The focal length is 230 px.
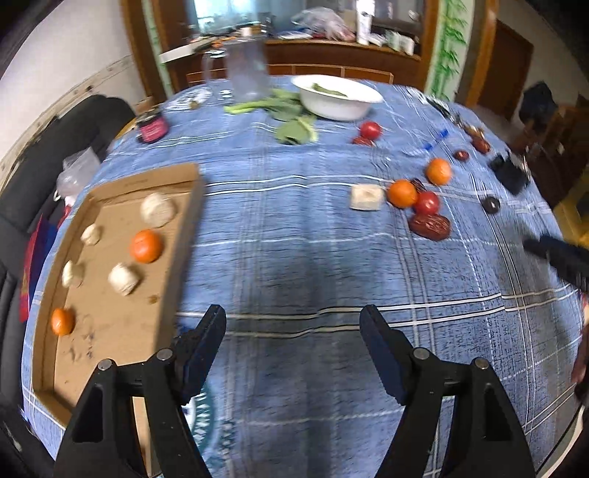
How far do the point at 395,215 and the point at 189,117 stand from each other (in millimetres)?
429

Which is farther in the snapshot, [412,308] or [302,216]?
[302,216]

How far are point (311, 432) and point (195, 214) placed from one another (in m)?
0.222

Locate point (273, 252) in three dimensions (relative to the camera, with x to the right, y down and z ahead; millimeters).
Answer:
(-18, 5, 201)

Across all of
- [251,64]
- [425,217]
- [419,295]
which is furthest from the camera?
[251,64]

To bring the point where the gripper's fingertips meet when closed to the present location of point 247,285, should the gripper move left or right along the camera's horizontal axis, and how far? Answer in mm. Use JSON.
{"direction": "left", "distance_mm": 38}

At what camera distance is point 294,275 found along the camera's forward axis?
0.188 metres

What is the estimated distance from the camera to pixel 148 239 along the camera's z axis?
0.184 m

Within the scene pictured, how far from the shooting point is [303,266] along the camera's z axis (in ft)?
0.631

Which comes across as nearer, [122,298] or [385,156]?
[122,298]

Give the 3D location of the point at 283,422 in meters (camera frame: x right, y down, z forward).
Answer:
(-0.007, 0.125, 0.125)

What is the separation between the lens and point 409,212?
0.726 feet

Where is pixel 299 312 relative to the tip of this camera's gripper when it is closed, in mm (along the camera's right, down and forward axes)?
(5, 16, 41)

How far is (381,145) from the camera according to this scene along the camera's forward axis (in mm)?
285

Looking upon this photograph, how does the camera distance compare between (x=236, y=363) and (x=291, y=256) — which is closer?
(x=236, y=363)

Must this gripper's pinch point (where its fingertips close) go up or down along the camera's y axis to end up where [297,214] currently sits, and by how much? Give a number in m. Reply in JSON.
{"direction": "up", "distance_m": 0.067}

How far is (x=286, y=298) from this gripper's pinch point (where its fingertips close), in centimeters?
4.8

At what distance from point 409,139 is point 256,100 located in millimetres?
285

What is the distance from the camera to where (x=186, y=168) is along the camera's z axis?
0.721ft

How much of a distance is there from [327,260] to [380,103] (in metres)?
0.389

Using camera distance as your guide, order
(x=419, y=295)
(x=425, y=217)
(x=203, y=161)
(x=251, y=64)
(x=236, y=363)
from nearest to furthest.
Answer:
(x=236, y=363), (x=419, y=295), (x=425, y=217), (x=203, y=161), (x=251, y=64)

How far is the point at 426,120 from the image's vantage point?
34.5 cm

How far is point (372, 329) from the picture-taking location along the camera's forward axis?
0.091m

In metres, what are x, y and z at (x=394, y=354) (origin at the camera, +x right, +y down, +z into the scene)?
(0.038, 0.040, 0.071)

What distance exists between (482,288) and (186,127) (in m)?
0.517

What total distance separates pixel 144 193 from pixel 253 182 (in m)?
0.151

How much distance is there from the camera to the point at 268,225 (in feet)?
0.711
